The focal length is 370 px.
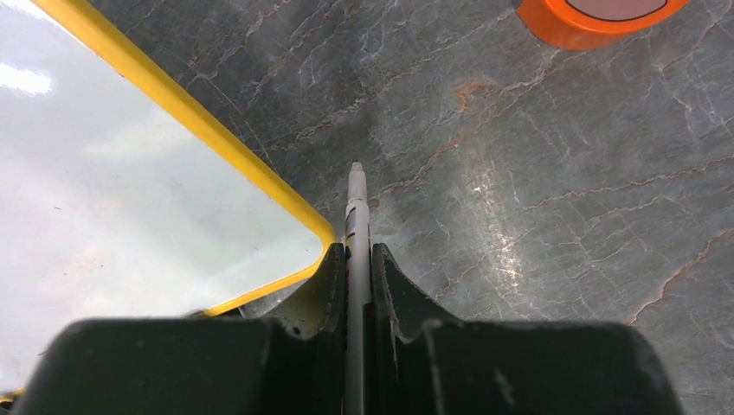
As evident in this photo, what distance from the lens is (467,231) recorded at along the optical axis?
0.622ft

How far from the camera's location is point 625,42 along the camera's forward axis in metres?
0.161

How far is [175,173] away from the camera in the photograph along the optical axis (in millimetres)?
127

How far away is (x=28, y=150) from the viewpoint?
11.6cm

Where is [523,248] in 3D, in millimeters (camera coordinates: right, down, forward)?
(79, 20, 186)

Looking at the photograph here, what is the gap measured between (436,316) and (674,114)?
0.526 ft

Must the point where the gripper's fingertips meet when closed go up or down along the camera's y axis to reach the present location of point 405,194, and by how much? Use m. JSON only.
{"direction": "up", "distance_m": 0.025}

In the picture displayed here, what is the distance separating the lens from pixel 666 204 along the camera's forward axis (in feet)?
0.561

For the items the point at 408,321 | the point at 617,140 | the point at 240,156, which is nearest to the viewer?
the point at 408,321

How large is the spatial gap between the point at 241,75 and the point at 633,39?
0.183m

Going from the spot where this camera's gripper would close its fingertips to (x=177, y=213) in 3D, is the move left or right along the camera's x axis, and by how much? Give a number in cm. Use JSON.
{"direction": "left", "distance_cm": 7.0}

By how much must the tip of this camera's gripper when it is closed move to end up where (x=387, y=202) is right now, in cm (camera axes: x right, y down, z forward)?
(1.3, -2.0, 4.4)

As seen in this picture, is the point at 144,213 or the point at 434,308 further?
the point at 144,213

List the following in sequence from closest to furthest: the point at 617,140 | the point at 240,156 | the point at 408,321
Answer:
the point at 408,321, the point at 240,156, the point at 617,140

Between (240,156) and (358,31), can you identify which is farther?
(358,31)

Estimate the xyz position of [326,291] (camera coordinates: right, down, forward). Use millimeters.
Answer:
(-10, 21, 93)

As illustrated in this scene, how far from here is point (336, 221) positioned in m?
0.201

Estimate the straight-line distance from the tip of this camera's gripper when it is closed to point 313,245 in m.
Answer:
0.021

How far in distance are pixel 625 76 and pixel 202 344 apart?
19.7cm

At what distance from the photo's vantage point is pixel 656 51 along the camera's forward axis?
15.9cm

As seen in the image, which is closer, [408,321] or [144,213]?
[408,321]

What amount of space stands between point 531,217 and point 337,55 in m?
0.124

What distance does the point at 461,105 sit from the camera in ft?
0.583

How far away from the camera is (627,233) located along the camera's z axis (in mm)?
176

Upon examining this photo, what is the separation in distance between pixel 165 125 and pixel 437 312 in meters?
0.094

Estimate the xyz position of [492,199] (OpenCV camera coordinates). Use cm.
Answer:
(6.3, -0.5, 18.4)

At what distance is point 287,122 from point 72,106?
9.9 cm
